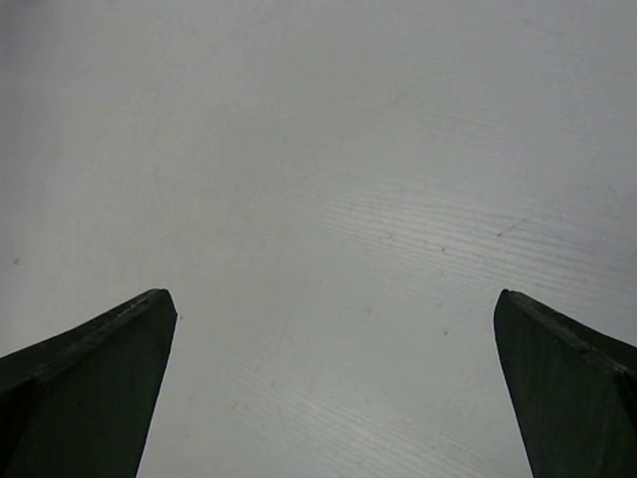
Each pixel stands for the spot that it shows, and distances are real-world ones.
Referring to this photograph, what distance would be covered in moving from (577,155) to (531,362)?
0.238m

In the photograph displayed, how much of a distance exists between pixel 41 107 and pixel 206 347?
0.321 meters

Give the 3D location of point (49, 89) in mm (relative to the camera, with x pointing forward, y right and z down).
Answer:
(542, -272, -151)

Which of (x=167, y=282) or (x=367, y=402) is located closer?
(x=367, y=402)

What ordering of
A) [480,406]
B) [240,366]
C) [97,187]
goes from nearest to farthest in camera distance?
[480,406]
[240,366]
[97,187]

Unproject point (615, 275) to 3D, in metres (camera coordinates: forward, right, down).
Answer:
(0.298, 0.168, 0.020)

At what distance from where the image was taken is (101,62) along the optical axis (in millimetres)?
516

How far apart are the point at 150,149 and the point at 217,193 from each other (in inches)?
3.44

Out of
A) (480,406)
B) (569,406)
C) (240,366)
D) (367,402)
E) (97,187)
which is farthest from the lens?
(97,187)

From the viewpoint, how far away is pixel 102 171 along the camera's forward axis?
1.601ft

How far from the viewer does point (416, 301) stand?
345 mm

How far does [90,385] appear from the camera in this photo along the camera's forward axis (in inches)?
4.02

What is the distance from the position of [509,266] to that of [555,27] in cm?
15.7

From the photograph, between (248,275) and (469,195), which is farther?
(248,275)

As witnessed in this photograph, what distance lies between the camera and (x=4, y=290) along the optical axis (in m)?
0.518

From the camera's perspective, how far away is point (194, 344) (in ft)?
1.355

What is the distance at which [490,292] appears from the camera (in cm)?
32.6

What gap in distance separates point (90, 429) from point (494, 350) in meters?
0.264

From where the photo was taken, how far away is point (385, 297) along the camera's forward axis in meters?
0.354

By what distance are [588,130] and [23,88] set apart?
540 mm

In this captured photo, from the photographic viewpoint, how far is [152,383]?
13.5 cm

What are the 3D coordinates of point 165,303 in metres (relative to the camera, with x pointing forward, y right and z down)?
(0.147, -0.041, 0.017)

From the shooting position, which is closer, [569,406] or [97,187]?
[569,406]
